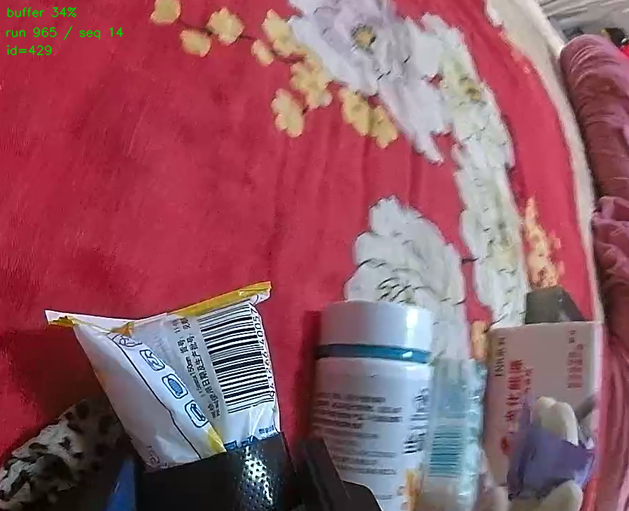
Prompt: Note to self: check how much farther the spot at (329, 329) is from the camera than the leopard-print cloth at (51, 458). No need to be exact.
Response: Around 7 cm, I think.

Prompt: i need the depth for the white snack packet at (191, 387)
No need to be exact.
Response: The camera is 9 cm from the white snack packet at (191, 387).

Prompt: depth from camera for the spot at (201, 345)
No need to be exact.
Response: Somewhere near 10 cm.

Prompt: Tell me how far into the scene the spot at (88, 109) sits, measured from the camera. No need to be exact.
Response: 13 cm from the camera.

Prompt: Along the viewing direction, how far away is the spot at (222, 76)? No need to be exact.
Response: 18 cm from the camera.

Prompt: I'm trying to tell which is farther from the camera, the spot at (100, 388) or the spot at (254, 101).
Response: The spot at (254, 101) is further away.

